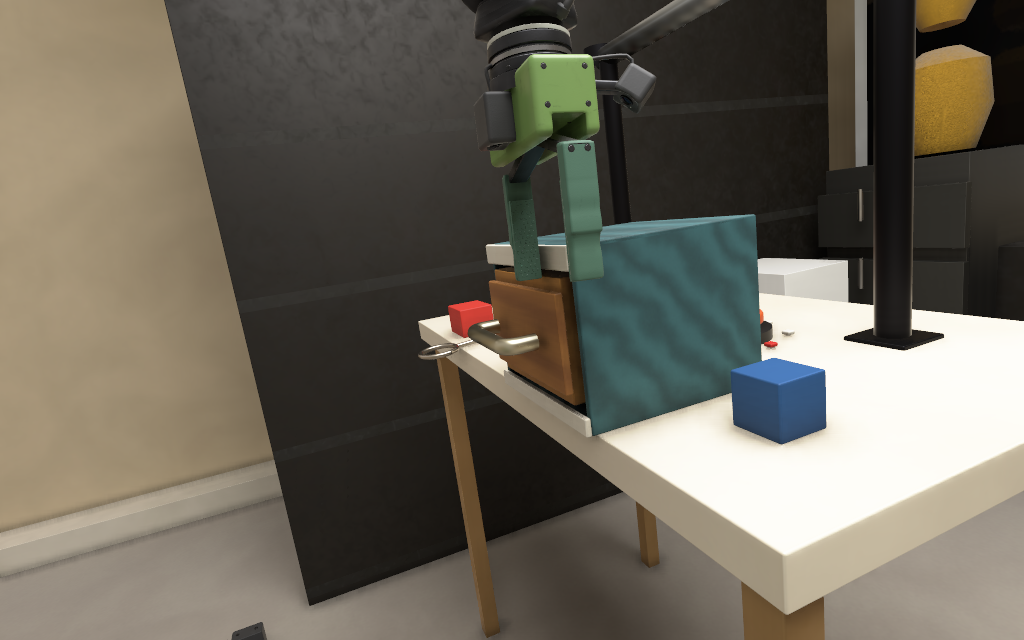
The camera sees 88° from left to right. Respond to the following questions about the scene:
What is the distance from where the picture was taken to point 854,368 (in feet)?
1.781

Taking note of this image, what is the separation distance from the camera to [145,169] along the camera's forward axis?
194.9 cm

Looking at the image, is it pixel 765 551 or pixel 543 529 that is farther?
pixel 543 529

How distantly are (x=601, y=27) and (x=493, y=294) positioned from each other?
1305 mm

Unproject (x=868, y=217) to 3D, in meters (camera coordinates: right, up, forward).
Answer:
(1.148, 0.330, 1.703)

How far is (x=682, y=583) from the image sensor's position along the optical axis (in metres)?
1.359

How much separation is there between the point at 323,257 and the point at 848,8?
9.165 feet

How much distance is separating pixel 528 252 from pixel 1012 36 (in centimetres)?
214.9

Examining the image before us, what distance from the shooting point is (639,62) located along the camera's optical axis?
1.623 metres

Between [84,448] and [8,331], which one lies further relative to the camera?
[84,448]

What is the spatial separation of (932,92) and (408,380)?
5.902 ft

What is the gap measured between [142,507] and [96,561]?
0.674 ft

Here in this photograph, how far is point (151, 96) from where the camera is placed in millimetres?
1927

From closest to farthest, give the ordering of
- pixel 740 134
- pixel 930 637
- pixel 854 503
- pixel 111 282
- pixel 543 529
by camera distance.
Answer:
pixel 854 503 → pixel 930 637 → pixel 543 529 → pixel 740 134 → pixel 111 282

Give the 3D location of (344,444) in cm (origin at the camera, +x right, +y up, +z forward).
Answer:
(-45.6, -33.9, 144.0)

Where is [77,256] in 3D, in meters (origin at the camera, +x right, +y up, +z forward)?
(-1.567, 0.229, 1.908)

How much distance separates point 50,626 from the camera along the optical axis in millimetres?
1529

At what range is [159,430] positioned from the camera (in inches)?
81.81

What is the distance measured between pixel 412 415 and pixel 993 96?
6.520 ft

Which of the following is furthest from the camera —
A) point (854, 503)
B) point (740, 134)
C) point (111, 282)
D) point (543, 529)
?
point (111, 282)

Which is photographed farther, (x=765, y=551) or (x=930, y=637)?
(x=930, y=637)

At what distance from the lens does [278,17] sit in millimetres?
1249

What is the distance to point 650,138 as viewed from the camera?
1673mm
